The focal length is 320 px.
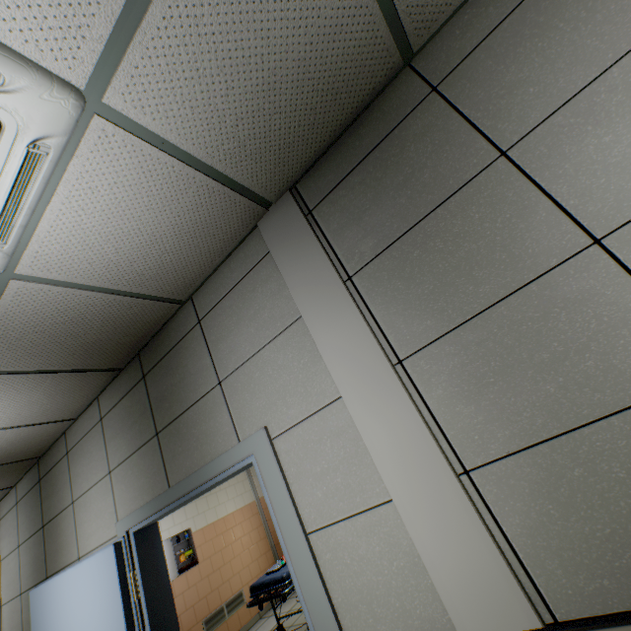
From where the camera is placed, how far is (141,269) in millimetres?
1896

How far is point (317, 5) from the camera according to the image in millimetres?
1182

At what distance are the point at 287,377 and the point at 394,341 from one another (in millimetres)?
653

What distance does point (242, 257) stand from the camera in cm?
208

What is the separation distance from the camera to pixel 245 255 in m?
2.06

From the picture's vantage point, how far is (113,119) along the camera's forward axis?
1.22m

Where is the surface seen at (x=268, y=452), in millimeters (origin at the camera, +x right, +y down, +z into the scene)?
(-259, 757, 1748)

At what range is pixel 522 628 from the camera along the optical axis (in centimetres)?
105

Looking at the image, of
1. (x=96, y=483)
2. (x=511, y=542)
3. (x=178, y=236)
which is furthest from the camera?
(x=96, y=483)

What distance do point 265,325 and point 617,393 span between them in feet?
5.11

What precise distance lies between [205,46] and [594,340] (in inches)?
66.9

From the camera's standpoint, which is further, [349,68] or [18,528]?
[18,528]

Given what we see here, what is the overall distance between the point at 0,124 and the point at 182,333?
1531 mm

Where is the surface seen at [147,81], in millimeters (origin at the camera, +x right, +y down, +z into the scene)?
(-615, -856, 1153)

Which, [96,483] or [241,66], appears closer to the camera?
[241,66]

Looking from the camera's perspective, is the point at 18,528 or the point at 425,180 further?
the point at 18,528

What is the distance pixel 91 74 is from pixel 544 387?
1904mm

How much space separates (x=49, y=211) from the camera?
139cm

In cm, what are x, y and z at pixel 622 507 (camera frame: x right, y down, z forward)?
(95, 59, 97)

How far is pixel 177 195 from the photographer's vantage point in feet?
5.22

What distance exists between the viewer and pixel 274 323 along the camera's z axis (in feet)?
6.10

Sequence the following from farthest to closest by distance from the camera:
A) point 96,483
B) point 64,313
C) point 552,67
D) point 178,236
point 96,483, point 64,313, point 178,236, point 552,67

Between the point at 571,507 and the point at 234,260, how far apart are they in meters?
2.03
